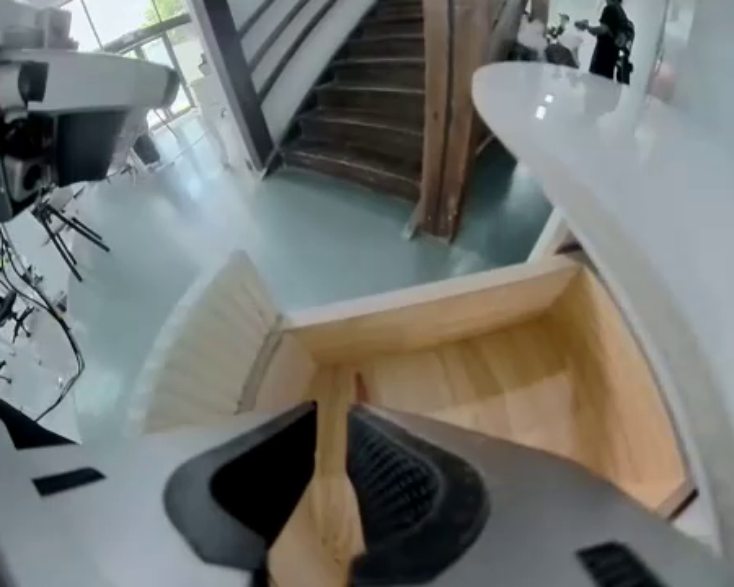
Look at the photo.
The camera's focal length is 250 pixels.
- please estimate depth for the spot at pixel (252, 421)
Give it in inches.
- 3.2in
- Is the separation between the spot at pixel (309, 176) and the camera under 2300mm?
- yes
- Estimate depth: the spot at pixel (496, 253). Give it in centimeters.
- 104.4cm
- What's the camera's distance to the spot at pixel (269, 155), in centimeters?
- 151.8cm
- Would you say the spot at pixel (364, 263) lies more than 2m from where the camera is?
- no
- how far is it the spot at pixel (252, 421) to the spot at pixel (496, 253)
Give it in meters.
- 1.170m
